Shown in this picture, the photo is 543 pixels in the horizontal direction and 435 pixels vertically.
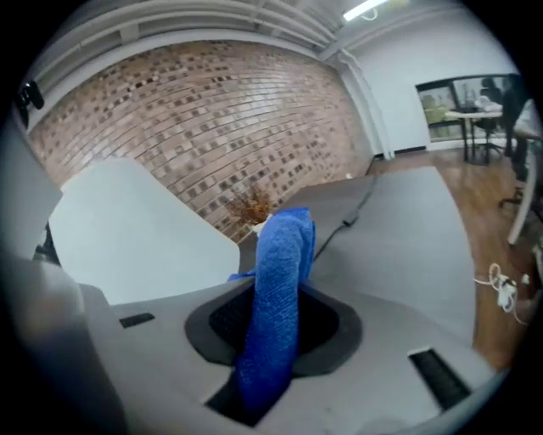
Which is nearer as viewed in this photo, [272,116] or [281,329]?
[281,329]

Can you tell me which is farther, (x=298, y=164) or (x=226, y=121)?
(x=298, y=164)

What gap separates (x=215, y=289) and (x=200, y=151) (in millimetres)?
787

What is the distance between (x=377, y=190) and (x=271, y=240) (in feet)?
1.745

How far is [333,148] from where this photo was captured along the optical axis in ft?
4.503

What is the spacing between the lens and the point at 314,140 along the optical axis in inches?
45.67

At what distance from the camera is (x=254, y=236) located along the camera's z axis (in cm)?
64.9

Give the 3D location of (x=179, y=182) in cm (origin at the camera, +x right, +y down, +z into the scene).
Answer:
(-49.3, -17.8, 58.3)

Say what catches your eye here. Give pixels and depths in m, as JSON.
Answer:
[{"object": "fuzzy blue cloth", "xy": [285, 245], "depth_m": 0.100}]

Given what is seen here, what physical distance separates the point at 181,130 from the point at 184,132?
1.9 centimetres

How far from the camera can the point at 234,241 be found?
2.523 feet

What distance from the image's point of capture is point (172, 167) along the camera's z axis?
0.557 m

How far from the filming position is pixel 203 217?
0.663 meters

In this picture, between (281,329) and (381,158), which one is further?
(381,158)

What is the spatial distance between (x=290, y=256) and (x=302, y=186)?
3.444 feet

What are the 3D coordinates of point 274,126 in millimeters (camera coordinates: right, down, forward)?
(20, -712, 894)

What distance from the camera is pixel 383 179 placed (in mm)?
445

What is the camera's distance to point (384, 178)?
0.444 meters
